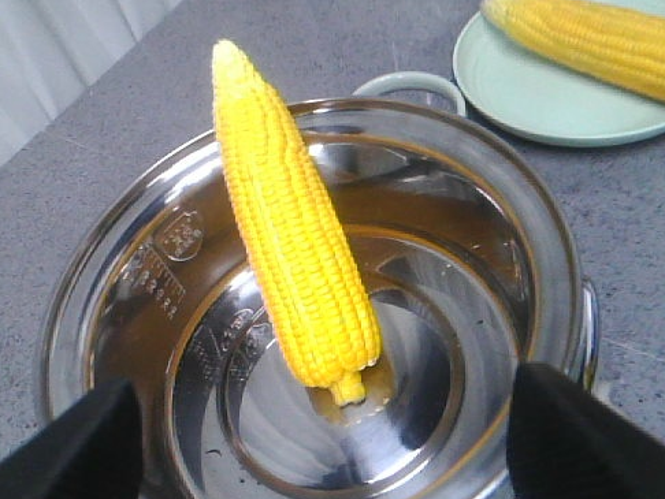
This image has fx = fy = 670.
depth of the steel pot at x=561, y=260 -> 27.3 cm.
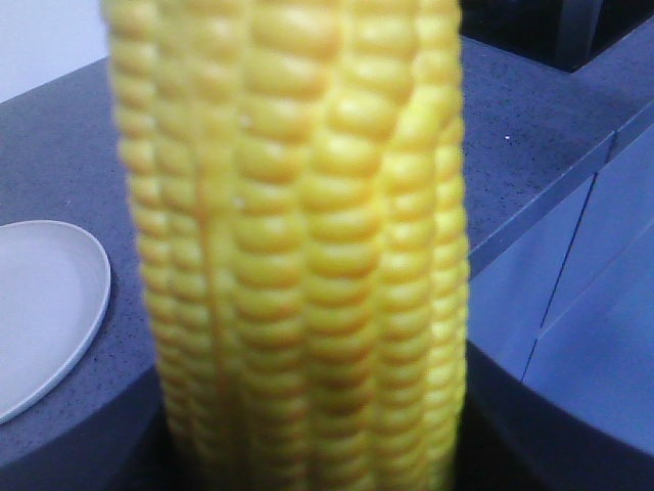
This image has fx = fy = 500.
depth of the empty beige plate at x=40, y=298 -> 43.2 cm.
